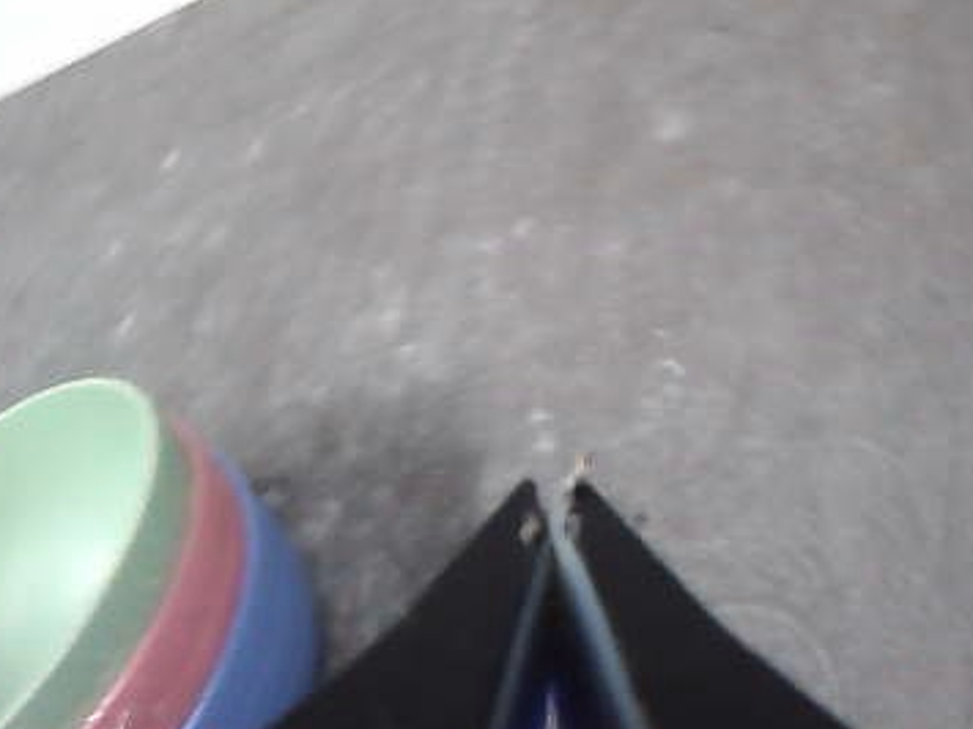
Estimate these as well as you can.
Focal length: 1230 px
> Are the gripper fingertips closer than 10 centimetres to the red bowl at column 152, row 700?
no
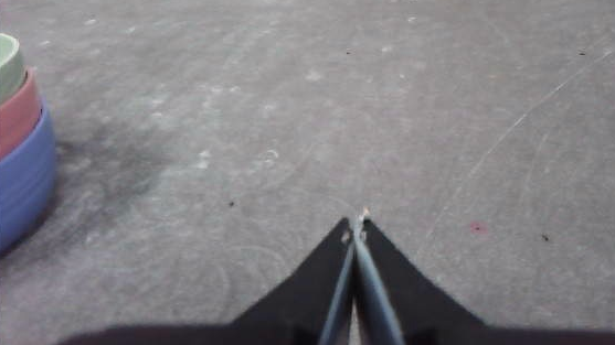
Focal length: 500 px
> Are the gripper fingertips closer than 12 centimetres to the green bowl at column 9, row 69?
no
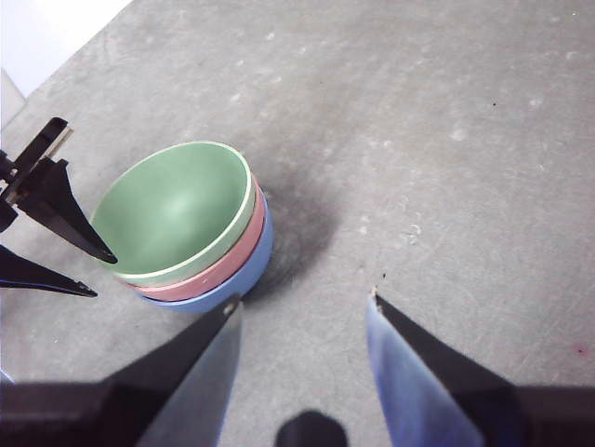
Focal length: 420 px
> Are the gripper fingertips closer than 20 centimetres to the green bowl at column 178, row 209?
no
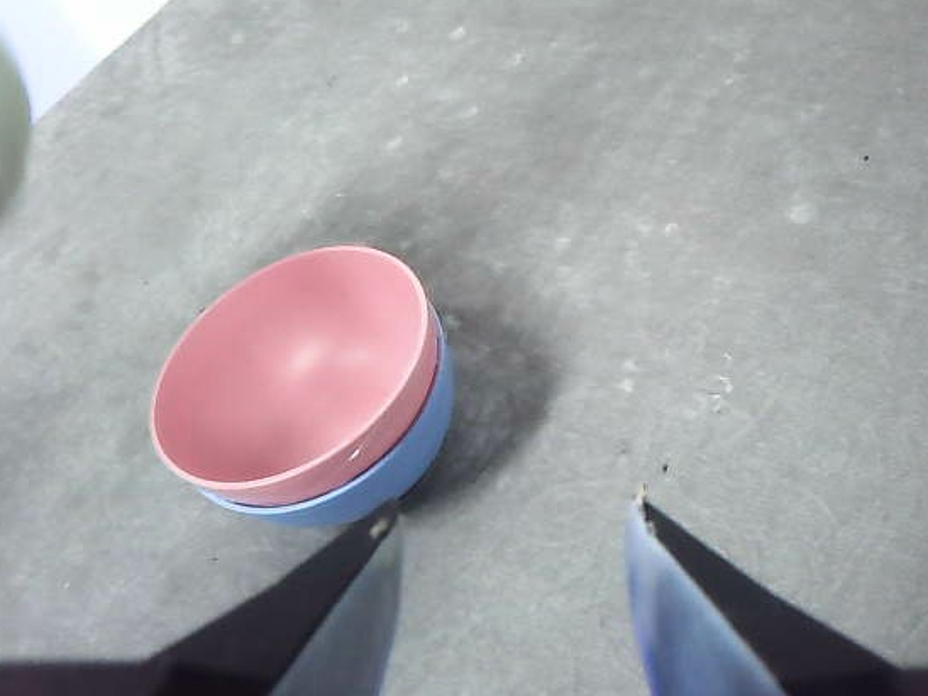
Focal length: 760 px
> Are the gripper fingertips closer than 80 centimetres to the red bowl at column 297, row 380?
yes
